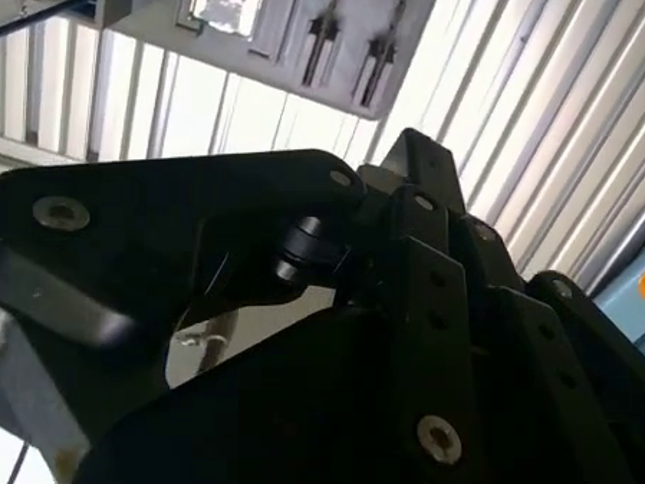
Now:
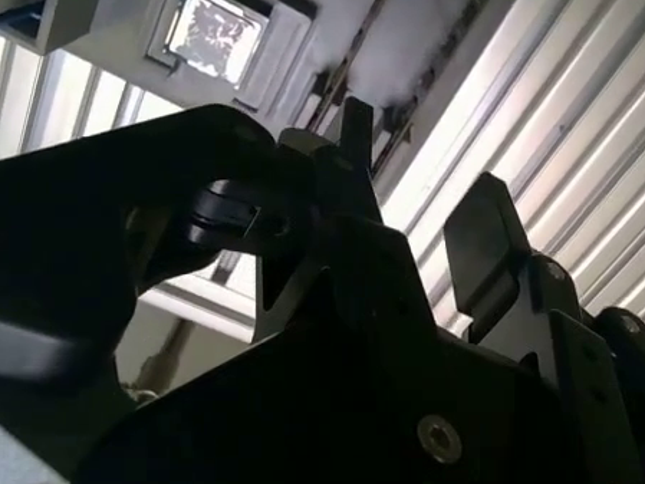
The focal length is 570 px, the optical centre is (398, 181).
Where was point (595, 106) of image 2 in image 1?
[545, 15]
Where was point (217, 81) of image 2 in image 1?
[234, 36]
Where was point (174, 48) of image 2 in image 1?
[197, 13]
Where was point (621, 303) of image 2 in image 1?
[601, 188]
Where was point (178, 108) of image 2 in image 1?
[206, 69]
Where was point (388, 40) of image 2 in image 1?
out of view
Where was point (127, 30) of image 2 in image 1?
[159, 6]
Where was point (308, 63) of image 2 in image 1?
[303, 12]
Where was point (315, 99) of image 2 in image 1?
[312, 38]
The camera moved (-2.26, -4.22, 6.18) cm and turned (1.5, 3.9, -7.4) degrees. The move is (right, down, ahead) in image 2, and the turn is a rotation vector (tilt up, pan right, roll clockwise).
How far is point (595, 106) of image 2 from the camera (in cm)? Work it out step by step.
In image 1: (545, 15)
Lens distortion: small
Corrected for the turn = (545, 15) rotated by (-1.5, -3.9, 7.4) degrees = (522, 51)
Disparity in x = 522 − 595 = -73 px
Pixels from centre = 522 − 398 = 124 px
Depth = (focal length × move right − pixels from centre × move ahead) ÷ disparity = (570 × (-2.26) − 124 × 6.18) ÷ (-73) = (-1288.2 − 766.32) ÷ (-73) = -2054.52 ÷ (-73) = 28.1 cm
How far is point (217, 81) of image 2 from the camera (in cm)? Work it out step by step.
In image 1: (234, 36)
Lens distortion: small
Corrected for the turn = (234, 36) rotated by (-1.5, -3.9, 7.4) degrees = (212, 26)
Disparity in y = 26 − 81 = -55 px
Pixels from centre = 26 − 181 = -155 px
Depth = (focal length × move down − pixels from centre × move ahead) ÷ disparity = (570 × (-4.22) − (-155) × 6.18) ÷ (-55) = (-2405.4 − (-957.9)) ÷ (-55) = -1447.5 ÷ (-55) = 26.3 cm
